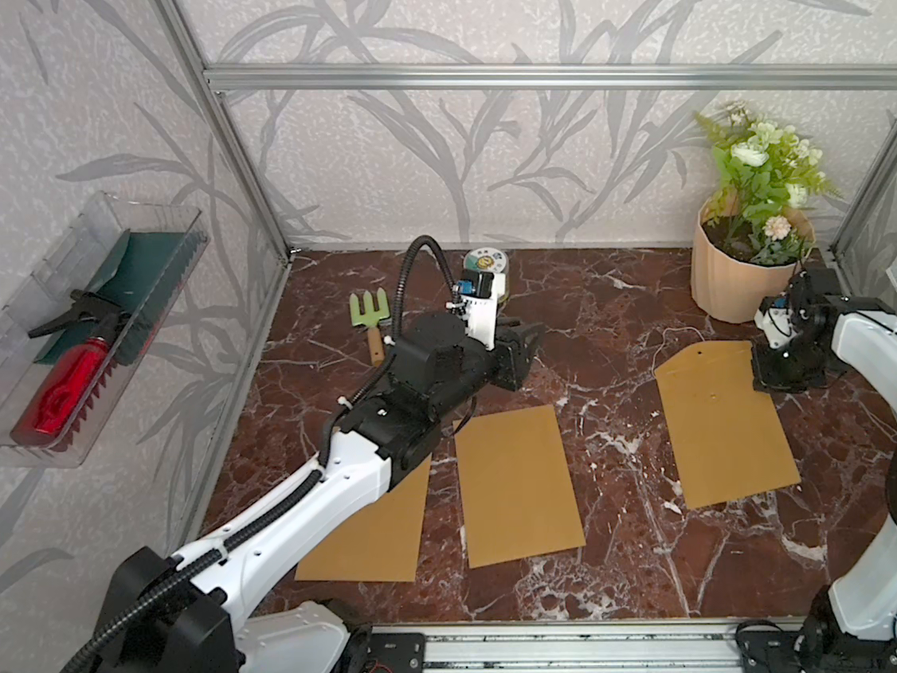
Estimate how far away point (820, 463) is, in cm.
93.4
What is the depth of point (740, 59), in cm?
97.0
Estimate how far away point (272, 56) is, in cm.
95.1
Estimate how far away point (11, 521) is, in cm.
64.3
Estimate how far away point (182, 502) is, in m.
0.933
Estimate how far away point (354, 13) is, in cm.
90.3
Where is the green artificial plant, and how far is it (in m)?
(769, 177), 0.928 m
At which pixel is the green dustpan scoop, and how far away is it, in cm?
(146, 258), 77.0 cm
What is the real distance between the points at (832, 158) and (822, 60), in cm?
21.4
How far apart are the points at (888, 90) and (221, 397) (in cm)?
128.4
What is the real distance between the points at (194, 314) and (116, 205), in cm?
24.9
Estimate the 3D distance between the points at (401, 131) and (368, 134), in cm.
6.1
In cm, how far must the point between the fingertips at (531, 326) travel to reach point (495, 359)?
10.2
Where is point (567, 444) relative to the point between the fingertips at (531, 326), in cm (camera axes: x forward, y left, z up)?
16.9, -5.6, -19.9
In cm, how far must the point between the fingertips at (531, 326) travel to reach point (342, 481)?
33.1
